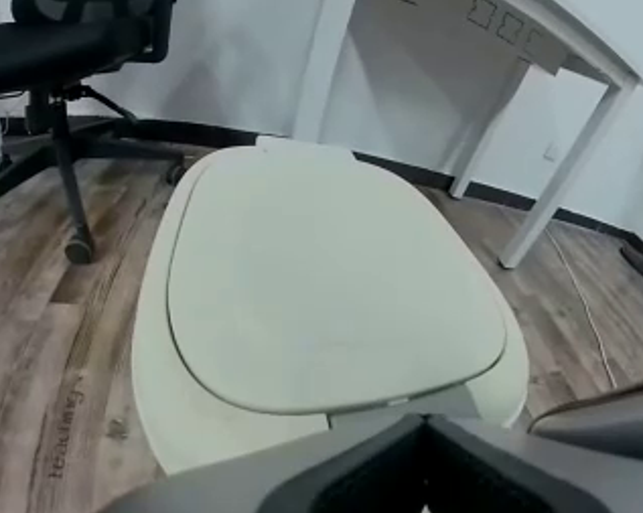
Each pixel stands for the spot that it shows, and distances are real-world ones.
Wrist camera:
- Can you estimate how far the spot at pixel [384, 98] is from the spot at pixel [248, 317]?
- 116.2 cm
- Can you estimate how far the spot at pixel [414, 315] is from the spot at pixel [564, 432]?
- 9.7 cm
- Can you estimate how far the spot at pixel [508, 142] is from the spot at pixel [508, 163]?
- 11.3 cm
- Is the spot at pixel [414, 315] more remote from the camera than the spot at pixel [508, 142]? Write 1 for yes and 0 for no.
- 0
- Tell me if the spot at pixel [400, 299] is nearer to the camera than 36 cm. Write 1 for yes and 0 for no.
- 1
- Estimate the distance from the camera to the spot at pixel [564, 432].
- 5.5 cm
- Along the viewing direction, how far away is the spot at pixel [508, 163]?
- 126.7 cm
- Is the spot at pixel [384, 98] located more distant from the camera compared to the spot at pixel [248, 317]? Write 1 for yes and 0 for no.
- 1
